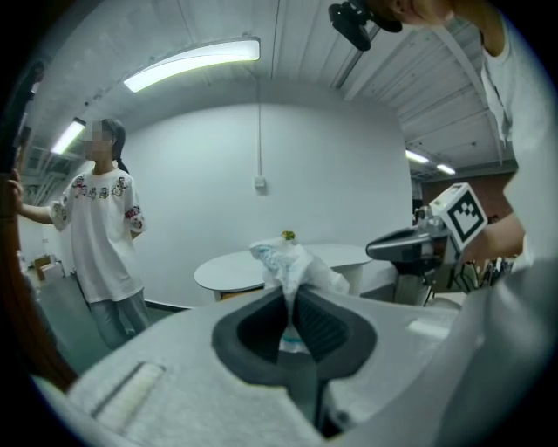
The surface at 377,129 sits 127 centimetres from the camera.
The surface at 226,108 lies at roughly 105 centimetres from the camera.
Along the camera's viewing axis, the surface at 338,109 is 119 centimetres out.
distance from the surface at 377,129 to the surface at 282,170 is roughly 143 centimetres
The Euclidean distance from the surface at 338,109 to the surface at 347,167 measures 74 centimetres.
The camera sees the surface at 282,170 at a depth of 115 centimetres.
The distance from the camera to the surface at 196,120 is 102 centimetres.
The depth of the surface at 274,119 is 112 centimetres.
